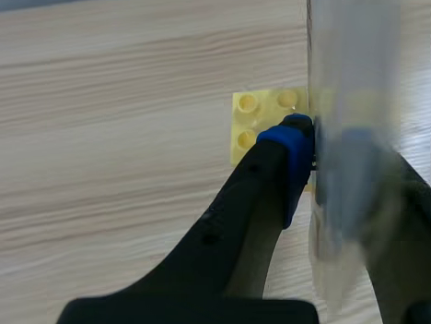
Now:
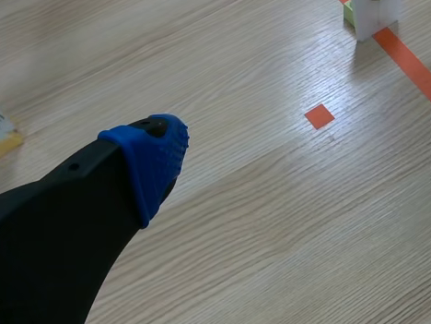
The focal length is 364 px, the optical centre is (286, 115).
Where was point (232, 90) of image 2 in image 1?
out of view
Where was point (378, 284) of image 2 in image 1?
out of view
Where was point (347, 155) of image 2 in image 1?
out of view
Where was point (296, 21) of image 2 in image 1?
out of view
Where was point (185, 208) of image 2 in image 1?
out of view
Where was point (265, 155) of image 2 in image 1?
out of view
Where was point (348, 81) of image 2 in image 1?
out of view
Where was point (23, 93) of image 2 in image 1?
[160, 173]
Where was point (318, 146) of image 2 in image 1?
out of view
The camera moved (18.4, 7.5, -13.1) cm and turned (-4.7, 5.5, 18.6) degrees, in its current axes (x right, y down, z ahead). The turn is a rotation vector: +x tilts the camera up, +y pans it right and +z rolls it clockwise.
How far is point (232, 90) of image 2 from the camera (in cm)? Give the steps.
In image 1: out of view, so can't triangulate
Estimated depth ≈ 35.6 cm
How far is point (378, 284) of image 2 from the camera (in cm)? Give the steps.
In image 1: out of view, so can't triangulate
Estimated depth ≈ 26.4 cm
